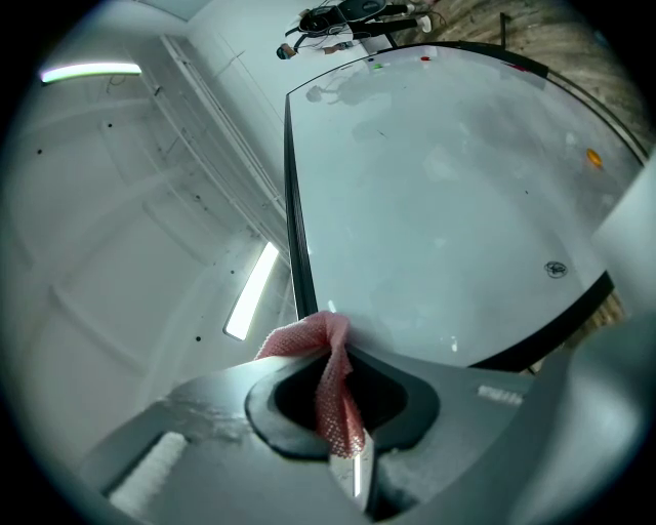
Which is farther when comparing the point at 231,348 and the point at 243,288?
the point at 231,348

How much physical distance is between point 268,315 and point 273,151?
8.569 ft

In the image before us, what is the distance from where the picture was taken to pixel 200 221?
1.789 meters

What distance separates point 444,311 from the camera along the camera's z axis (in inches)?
3.53

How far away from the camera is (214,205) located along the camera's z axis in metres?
2.060

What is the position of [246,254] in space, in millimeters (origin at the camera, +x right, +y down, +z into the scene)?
(-1426, -181, 2397)

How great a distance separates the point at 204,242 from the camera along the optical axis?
70.03 inches

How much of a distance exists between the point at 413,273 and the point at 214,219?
2770 millimetres

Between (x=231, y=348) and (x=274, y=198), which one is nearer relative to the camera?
(x=231, y=348)

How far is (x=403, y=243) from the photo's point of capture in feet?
0.358

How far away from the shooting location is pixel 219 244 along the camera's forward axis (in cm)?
199.4

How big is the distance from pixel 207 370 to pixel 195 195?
2.381 m

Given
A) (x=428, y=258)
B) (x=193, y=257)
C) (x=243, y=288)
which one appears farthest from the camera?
(x=193, y=257)

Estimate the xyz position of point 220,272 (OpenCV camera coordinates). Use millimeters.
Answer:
(-1540, 92, 1884)

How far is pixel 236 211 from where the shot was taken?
96.42 inches

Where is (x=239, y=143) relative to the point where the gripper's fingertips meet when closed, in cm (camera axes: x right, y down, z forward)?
(-120.5, -164.7, 140.8)

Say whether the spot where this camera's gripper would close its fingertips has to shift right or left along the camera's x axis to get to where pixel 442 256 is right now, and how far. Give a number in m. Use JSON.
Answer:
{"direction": "right", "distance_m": 0.071}

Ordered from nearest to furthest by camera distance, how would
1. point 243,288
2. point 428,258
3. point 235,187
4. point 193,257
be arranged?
1. point 428,258
2. point 243,288
3. point 193,257
4. point 235,187

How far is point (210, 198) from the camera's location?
6.600ft

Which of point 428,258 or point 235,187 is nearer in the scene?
point 428,258

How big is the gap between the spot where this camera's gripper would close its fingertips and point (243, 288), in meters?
1.405

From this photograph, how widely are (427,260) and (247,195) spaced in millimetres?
2783

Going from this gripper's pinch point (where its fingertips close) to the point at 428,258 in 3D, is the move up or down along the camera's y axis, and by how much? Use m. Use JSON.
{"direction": "up", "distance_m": 0.058}

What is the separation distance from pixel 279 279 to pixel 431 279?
299.5cm

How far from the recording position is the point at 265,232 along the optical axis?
242.2cm

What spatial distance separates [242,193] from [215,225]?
649mm

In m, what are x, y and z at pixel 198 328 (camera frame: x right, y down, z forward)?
(-1.500, 0.711, 1.352)
